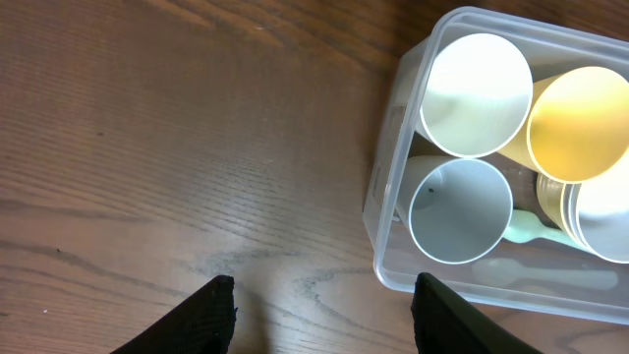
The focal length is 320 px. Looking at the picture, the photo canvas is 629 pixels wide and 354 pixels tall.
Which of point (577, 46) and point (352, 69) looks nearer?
point (577, 46)

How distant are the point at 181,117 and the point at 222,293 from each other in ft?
0.754

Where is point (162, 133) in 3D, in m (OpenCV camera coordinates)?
(-0.137, -0.039, 0.283)

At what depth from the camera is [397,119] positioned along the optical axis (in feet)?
0.787

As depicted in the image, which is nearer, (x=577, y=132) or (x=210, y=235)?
(x=577, y=132)

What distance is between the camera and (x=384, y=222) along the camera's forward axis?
211 millimetres

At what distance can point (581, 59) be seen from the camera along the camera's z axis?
0.212 m

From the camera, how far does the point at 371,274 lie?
32.9 centimetres

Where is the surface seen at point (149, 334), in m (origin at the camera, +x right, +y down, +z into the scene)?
(-0.033, 0.031, 0.063)

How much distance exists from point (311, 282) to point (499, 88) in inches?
9.47

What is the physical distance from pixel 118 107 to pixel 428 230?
0.284 metres

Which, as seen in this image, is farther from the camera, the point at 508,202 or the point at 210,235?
the point at 210,235

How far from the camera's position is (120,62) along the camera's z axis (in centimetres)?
26.7

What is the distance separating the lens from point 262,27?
269mm

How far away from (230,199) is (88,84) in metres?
0.154

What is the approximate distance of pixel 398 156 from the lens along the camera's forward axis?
20.3 cm

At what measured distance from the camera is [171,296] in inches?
12.54

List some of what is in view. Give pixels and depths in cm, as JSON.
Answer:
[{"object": "container", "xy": [385, 197], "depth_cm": 20.8}]
